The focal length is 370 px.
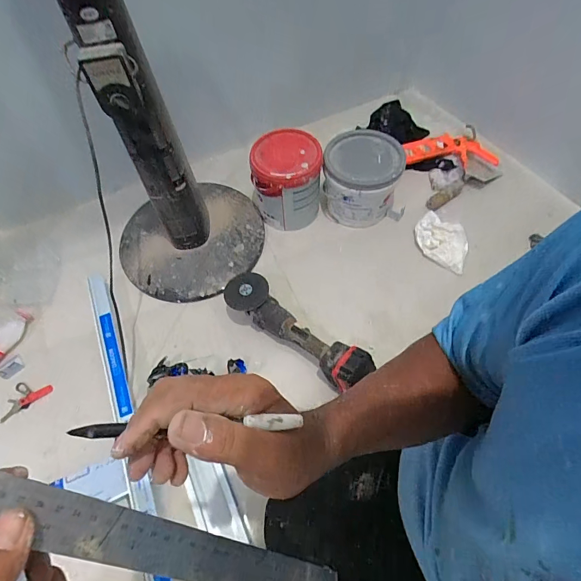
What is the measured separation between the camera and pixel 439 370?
36.7 cm

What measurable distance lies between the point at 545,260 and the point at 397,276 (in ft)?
2.360

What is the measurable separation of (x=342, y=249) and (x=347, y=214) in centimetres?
9.5

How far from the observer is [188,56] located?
2.892 feet

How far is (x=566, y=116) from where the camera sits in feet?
3.136

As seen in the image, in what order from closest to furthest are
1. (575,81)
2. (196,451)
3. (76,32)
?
(196,451) < (76,32) < (575,81)

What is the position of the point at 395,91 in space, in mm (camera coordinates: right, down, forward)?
(345, -653, 1216)

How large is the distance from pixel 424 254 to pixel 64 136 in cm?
96.3

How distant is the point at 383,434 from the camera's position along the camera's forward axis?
337 mm

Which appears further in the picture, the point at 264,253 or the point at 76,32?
the point at 264,253

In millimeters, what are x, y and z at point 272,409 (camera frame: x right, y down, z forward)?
(-12, 80, 249)

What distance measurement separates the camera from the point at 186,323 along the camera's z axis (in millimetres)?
903

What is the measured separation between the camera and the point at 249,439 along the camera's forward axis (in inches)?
8.96

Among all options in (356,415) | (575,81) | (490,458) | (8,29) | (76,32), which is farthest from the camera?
(575,81)

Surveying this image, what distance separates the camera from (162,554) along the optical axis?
0.760 feet

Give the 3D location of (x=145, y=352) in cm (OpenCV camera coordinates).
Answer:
(-33.5, 14.3, 85.8)

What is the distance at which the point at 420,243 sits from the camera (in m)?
0.959

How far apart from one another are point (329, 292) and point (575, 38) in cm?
73.2

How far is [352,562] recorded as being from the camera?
20.85 inches

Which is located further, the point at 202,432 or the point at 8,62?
the point at 8,62

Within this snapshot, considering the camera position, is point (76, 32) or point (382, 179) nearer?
point (76, 32)

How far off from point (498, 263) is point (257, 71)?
749 millimetres

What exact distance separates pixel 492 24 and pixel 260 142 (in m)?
0.521
